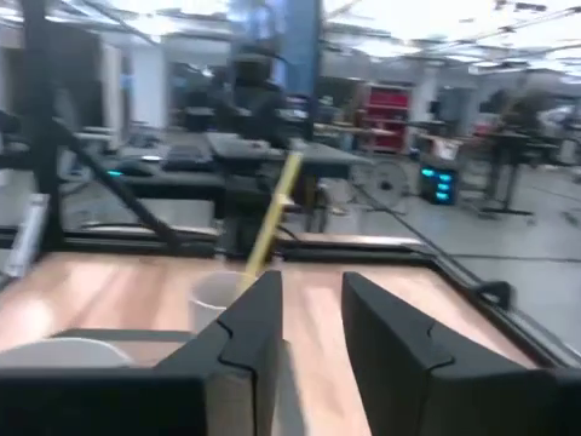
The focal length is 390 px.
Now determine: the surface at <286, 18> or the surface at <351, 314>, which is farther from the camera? the surface at <286, 18>
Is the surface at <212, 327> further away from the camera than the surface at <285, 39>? no
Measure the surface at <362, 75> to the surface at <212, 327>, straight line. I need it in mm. 5247 mm
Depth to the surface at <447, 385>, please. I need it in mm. 54 mm
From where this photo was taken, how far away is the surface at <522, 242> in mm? 3811 mm
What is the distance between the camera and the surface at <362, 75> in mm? 4920 mm
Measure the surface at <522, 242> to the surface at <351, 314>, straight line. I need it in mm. 4321 mm
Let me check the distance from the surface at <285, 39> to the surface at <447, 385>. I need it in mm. 1105 mm
